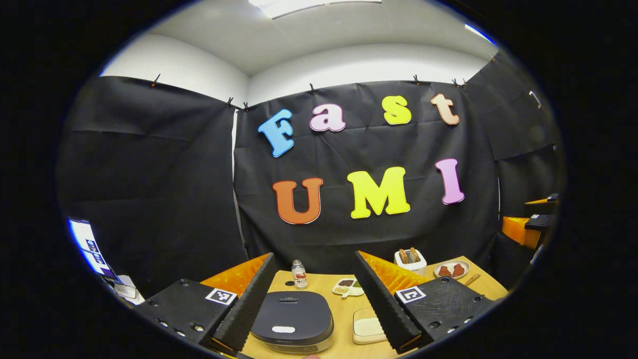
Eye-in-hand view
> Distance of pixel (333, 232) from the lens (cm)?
86.3 centimetres
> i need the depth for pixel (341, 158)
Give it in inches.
37.6 inches
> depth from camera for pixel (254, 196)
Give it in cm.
104.7 centimetres
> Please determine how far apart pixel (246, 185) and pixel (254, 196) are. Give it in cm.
10.6 centimetres
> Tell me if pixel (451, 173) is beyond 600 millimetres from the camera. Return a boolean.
true
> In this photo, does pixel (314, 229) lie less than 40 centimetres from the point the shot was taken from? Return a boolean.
false
